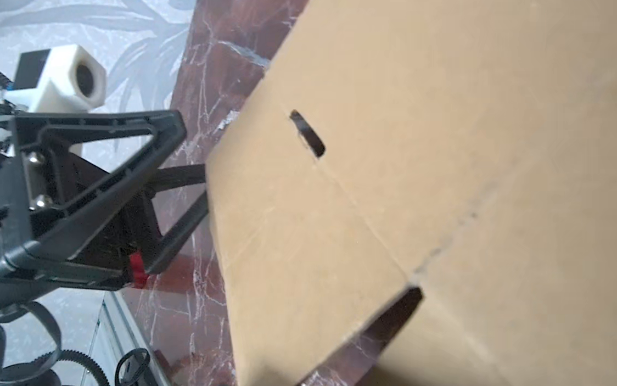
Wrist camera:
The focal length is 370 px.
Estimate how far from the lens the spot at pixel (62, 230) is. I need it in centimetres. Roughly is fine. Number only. 14
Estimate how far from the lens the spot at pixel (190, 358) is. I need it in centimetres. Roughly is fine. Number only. 31
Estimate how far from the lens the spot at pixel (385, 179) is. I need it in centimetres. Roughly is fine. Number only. 10
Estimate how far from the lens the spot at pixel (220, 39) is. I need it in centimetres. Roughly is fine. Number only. 42
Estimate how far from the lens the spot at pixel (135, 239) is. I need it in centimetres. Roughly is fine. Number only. 22
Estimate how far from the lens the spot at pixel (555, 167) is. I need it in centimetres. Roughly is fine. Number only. 7
